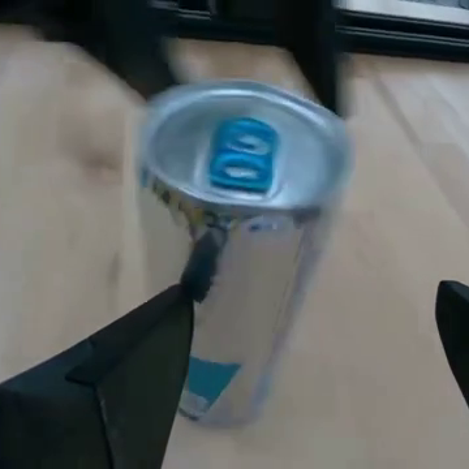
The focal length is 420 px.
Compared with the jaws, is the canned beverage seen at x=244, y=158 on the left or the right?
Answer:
left
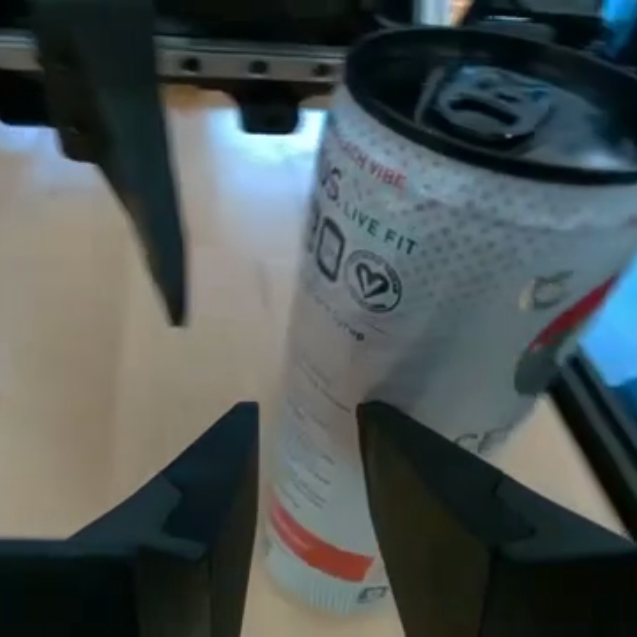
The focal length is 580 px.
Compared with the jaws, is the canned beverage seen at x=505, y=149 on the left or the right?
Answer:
right
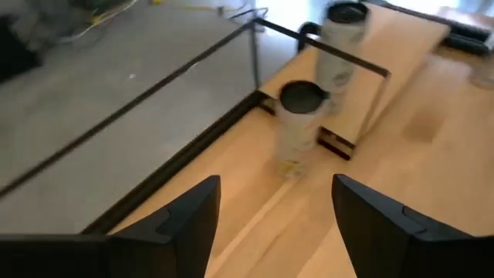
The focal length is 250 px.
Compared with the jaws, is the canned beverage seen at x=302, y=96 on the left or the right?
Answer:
right
